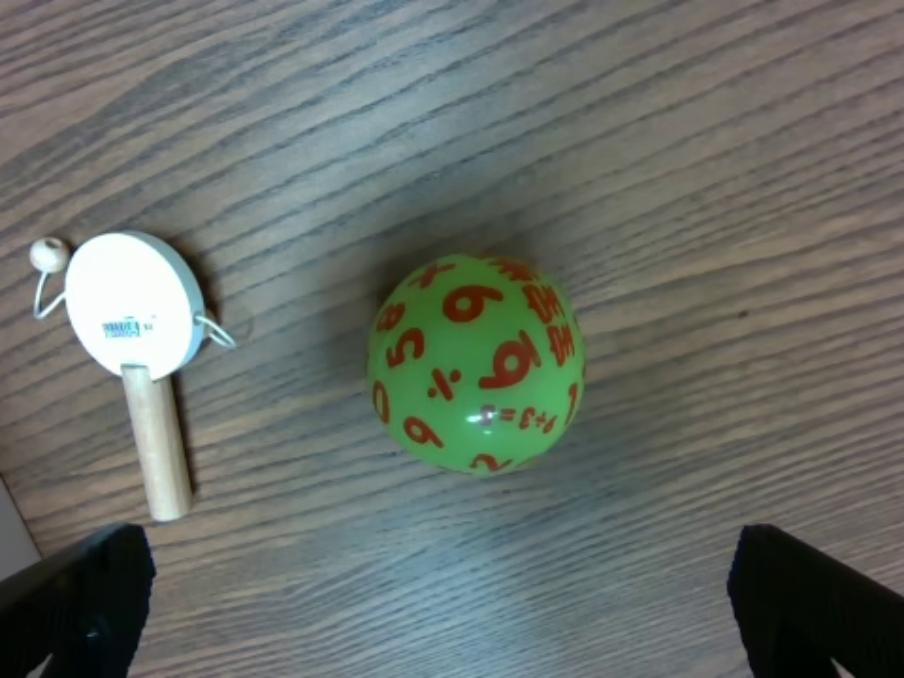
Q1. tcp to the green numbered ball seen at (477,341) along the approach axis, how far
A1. 7 centimeters

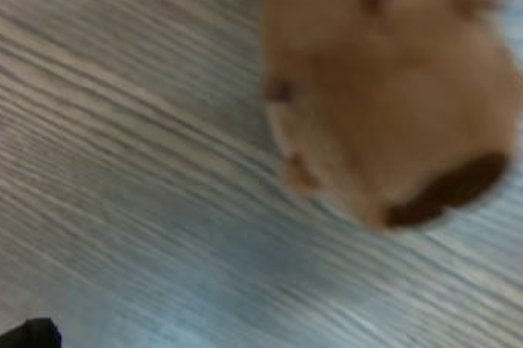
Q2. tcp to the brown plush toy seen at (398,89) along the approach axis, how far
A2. 4 centimeters

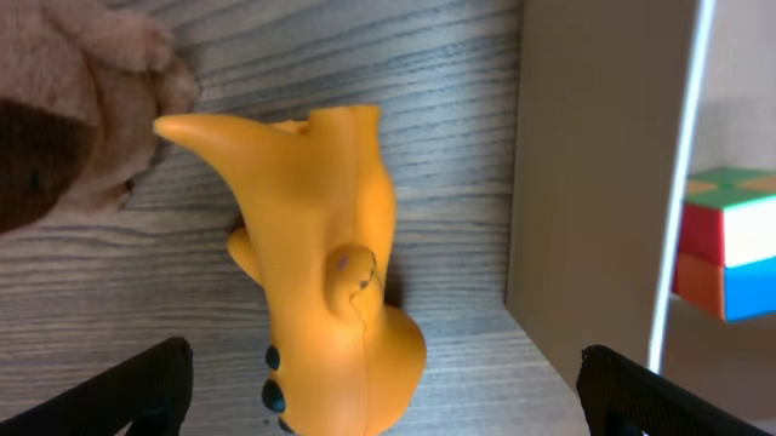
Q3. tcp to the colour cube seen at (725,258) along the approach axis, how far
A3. 6 centimeters

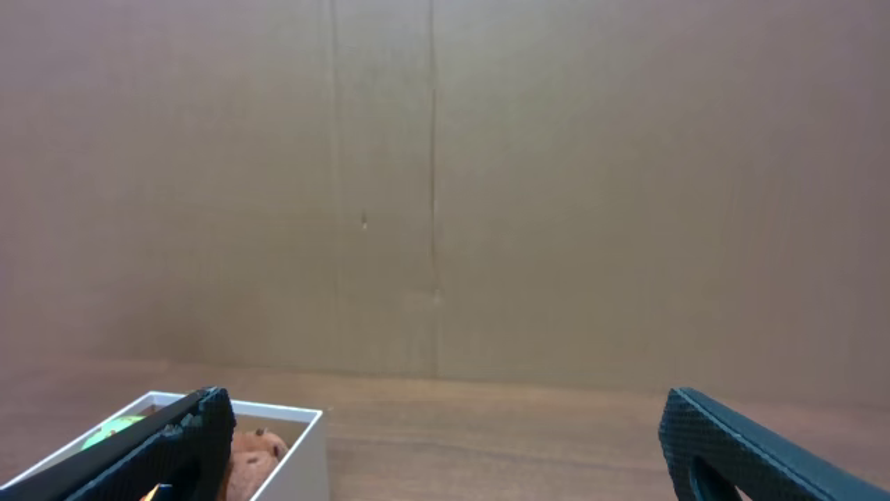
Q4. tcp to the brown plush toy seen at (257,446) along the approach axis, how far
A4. 19 centimeters

